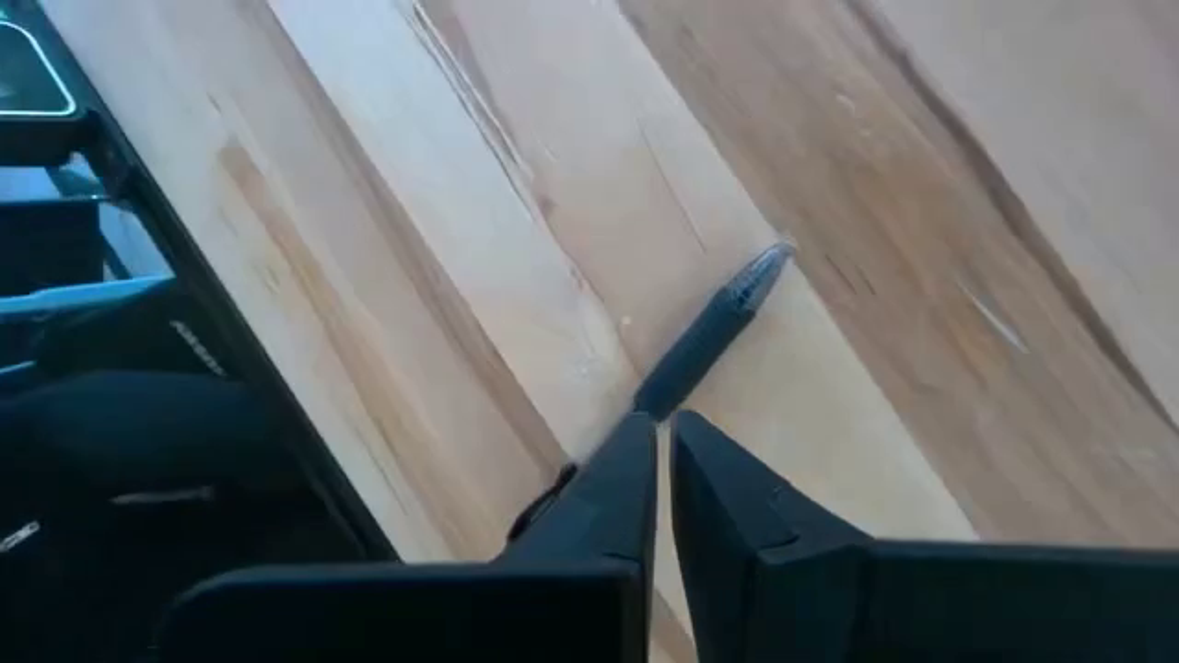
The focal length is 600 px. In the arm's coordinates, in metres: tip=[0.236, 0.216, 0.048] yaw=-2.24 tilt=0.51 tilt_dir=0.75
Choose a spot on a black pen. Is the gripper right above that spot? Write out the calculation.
Black pen: pixel (726, 315)
Going straight down, the gripper lands at: (742, 358)
Offset right in the picture ≈ -0.003 m
Offset up in the picture ≈ 0.012 m
Picture right, in the arm's axes = (cos(yaw), sin(yaw)) = (cos(-2.24), sin(-2.24)) = (-0.620, -0.784)
Picture up, in the arm's axes = (-sin(yaw), cos(yaw)) = (0.784, -0.620)
Move = offset right · picture right + offset up · picture up = -0.003 · (-0.620, -0.784) + 0.012 · (0.784, -0.620) = (0.011, -0.005) m
Goal = tip + move = (0.236, 0.216) + (0.011, -0.005) = (0.247, 0.211) m
Distance to move = √(0.011² + (-0.005)²) = 0.012 m
Lined up (within 0.02 m)? 0.012 < 0.02, so yes
